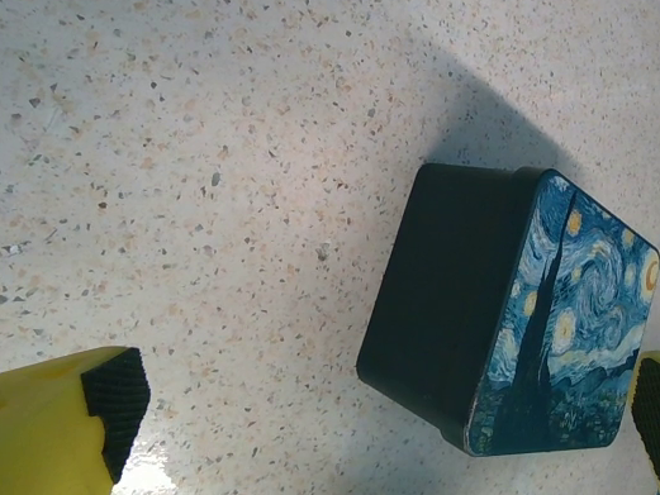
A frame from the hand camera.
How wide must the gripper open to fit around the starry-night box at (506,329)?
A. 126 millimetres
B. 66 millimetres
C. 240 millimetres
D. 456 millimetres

A

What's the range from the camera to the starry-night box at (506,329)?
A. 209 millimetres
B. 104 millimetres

A

